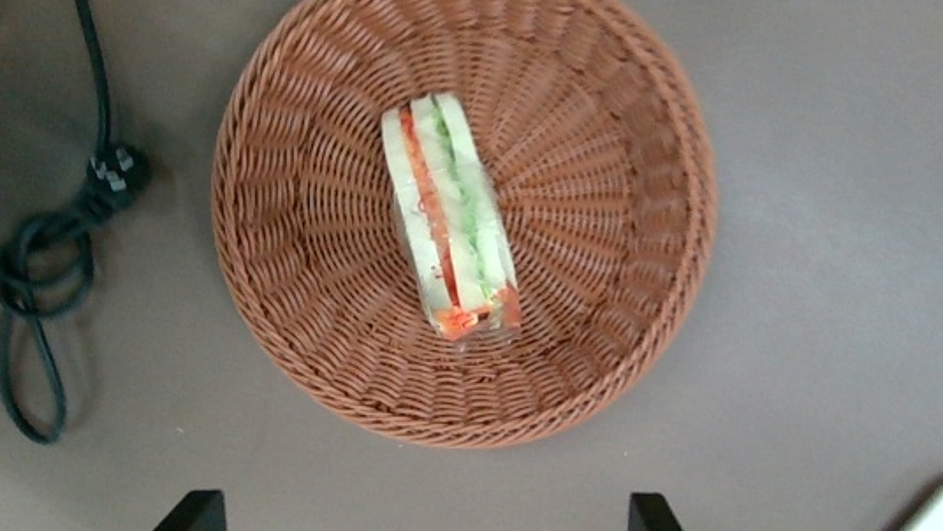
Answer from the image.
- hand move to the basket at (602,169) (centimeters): right 8.9, up 7.8, forward 28.5
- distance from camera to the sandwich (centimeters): 35.4
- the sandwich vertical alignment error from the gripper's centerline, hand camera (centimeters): up 5.1
